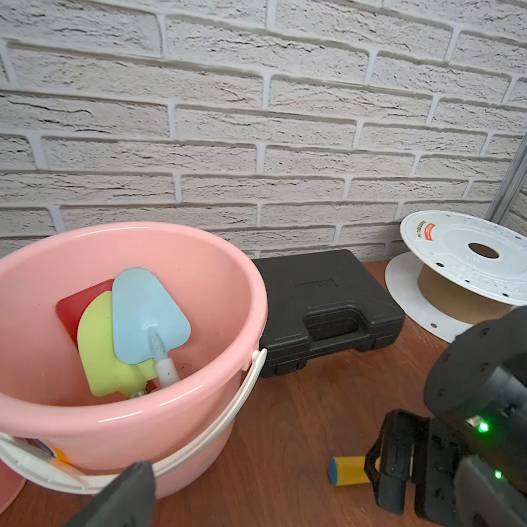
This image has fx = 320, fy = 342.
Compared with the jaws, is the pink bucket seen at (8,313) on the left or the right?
Left

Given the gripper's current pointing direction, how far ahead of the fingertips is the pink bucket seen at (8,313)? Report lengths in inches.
6.1 inches

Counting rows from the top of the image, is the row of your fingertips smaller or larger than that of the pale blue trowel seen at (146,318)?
Larger

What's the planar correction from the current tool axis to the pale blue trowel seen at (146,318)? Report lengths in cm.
Left: 16.5 centimeters / down: 8.3 centimeters

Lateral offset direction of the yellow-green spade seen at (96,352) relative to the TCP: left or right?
Left

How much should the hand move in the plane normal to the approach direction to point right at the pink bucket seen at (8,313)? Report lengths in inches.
Left: 9.4 inches / down: 1.6 inches

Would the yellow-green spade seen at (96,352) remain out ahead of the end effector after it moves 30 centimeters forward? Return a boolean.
False

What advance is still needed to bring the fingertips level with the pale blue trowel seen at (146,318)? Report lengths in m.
0.216 meters

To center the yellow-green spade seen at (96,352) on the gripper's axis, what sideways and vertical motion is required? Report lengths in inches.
Left: 7.8 inches / down: 3.8 inches

